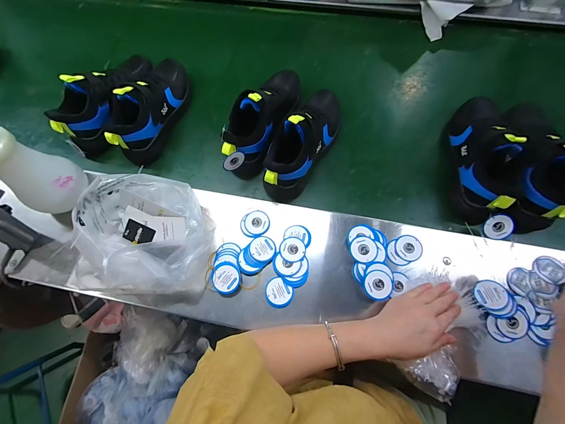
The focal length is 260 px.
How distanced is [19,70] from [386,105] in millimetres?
971

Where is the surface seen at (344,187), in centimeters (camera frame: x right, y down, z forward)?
(13.3, -5.3, 55.5)

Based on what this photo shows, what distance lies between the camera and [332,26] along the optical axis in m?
0.695

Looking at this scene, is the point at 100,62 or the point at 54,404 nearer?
the point at 100,62

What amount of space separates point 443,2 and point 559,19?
11.45 inches

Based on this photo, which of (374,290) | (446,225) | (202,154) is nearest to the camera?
(374,290)

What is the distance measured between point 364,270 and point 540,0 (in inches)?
32.28

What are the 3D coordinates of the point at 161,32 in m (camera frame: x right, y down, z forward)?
(-0.333, -0.492, 0.712)

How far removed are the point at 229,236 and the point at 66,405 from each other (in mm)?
802

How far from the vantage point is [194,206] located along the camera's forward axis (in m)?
0.469

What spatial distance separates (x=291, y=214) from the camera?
511 millimetres

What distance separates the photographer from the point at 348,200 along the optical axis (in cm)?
54.7

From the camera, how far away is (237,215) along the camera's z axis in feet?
1.691

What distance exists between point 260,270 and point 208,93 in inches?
17.98

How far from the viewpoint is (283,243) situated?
1.577ft

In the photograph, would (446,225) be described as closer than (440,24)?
Yes

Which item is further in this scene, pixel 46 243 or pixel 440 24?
pixel 440 24

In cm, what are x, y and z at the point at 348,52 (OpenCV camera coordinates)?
(17.2, -41.6, 67.5)

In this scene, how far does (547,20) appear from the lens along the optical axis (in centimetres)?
63.7

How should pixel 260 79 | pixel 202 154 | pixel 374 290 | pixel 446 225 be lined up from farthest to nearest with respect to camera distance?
pixel 260 79, pixel 202 154, pixel 446 225, pixel 374 290

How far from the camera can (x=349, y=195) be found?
0.550m

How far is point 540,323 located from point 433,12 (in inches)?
27.79

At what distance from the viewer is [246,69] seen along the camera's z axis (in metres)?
0.666
